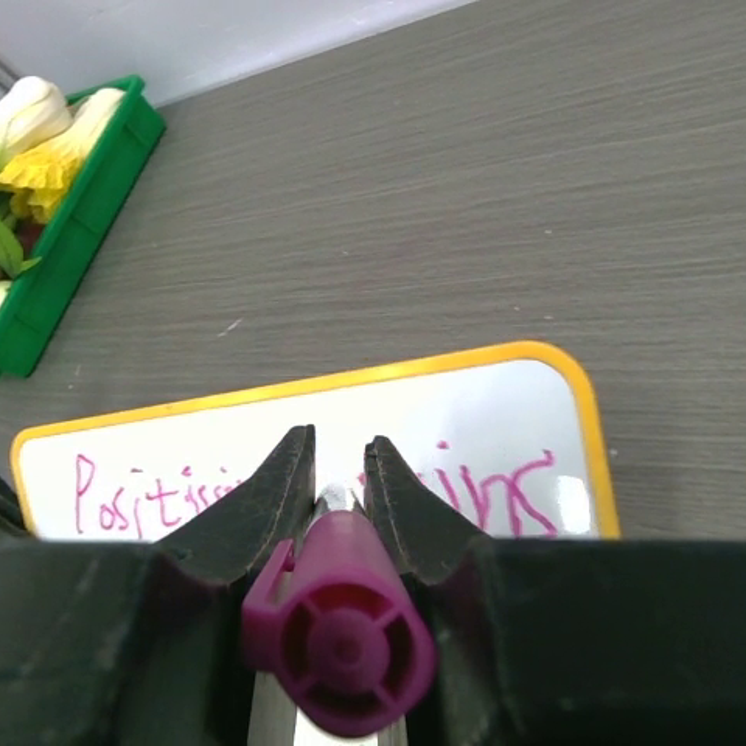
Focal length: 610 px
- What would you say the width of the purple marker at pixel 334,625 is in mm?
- 15 mm
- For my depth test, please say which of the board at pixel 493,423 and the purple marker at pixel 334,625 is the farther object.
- The board
